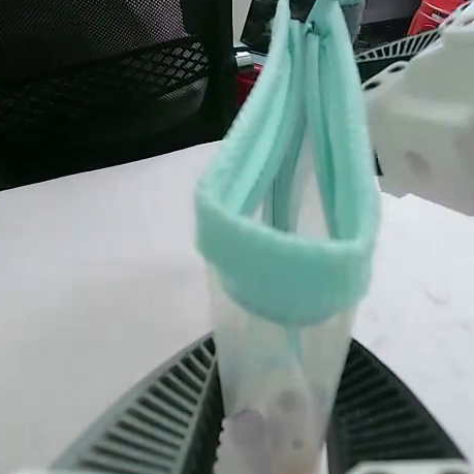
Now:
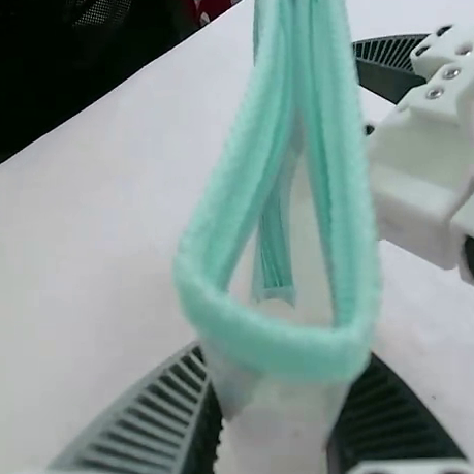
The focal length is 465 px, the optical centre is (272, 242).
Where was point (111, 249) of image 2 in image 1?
[108, 275]
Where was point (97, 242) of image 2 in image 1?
[97, 264]
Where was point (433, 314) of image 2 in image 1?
hidden
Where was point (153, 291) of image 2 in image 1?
[136, 329]
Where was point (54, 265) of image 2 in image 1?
[43, 275]
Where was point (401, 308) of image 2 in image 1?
hidden
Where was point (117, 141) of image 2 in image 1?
[150, 181]
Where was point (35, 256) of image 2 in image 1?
[28, 260]
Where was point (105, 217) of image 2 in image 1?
[114, 244]
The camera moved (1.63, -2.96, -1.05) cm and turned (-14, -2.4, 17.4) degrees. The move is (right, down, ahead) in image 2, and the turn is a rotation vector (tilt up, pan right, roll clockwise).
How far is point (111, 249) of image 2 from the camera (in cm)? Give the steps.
In image 1: (108, 275)
Lens distortion: small
With the camera's turn undone = (108, 275) rotated by (14, 2.4, -17.4) degrees = (129, 207)
Disparity in y = 207 − 249 = -42 px
Pixels from centre = 207 − 242 = -35 px
Depth = (focal length × move down − pixels from centre × move ahead) / disparity = (465 × (-2.96) − (-35) × (-1.05)) / (-42) = (-1376.4 − 36.75) / (-42) = -1413.15 / (-42) = 33.6 cm
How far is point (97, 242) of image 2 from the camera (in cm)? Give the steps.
In image 1: (97, 264)
Lens distortion: small
With the camera's turn undone = (97, 264) rotated by (14, 2.4, -17.4) degrees = (115, 200)
Disparity in y = 200 − 242 = -42 px
Pixels from centre = 200 − 242 = -42 px
Depth = (focal length × move down − pixels from centre × move ahead) / disparity = (465 × (-2.96) − (-42) × (-1.05)) / (-42) = (-1376.4 − 44.1) / (-42) = -1420.5 / (-42) = 33.8 cm
